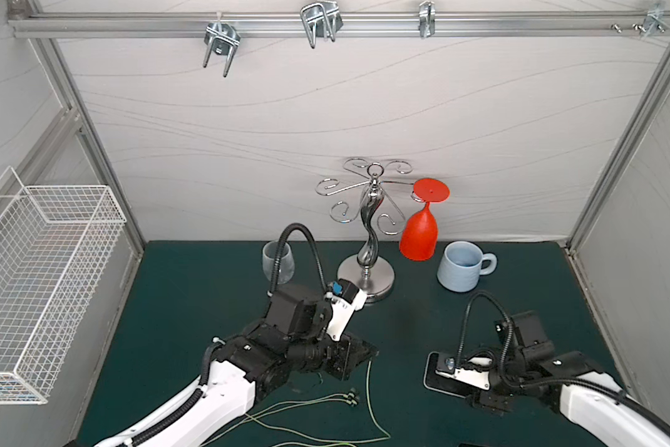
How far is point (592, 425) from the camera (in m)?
0.558
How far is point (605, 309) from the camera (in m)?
1.165
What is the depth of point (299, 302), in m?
0.612
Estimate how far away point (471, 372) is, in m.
0.754
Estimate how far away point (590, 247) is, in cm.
122.6
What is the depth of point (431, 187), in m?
0.941
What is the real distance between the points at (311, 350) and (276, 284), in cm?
11.9
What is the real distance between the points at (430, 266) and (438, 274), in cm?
3.6
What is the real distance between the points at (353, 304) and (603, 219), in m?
0.821
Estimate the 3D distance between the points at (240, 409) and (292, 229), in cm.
24.9
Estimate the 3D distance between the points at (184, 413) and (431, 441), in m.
0.559
